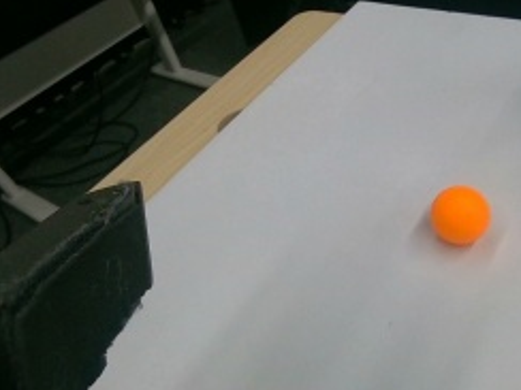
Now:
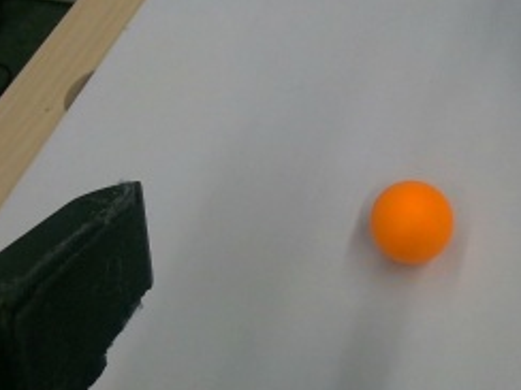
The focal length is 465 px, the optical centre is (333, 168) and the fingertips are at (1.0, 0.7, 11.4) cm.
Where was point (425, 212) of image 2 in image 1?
[470, 207]
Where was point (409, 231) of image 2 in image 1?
[457, 220]
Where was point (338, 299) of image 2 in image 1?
[398, 268]
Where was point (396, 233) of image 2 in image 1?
[447, 221]
